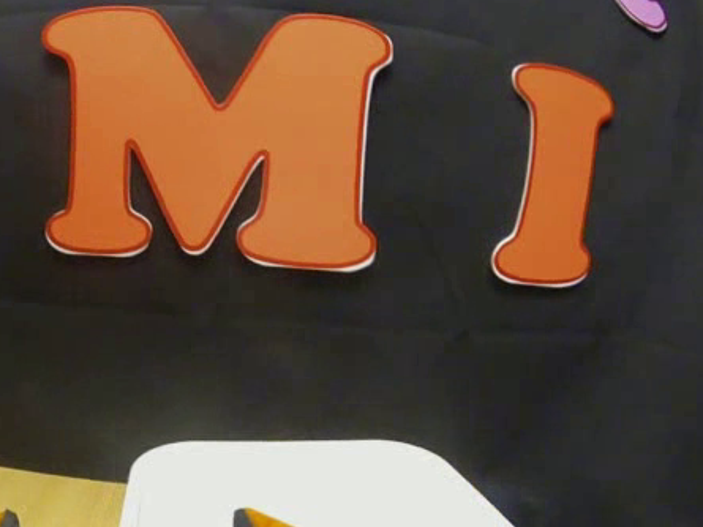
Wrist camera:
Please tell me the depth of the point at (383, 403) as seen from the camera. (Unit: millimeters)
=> It's roughly 631 millimeters from the lens.
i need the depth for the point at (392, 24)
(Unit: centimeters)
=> About 50.4 centimeters.
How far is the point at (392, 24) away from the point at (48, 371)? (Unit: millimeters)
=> 614 millimeters
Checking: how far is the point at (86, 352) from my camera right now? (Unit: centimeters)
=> I'd say 52.5 centimeters.
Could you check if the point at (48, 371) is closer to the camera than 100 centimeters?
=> yes
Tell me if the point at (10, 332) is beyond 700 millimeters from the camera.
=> no
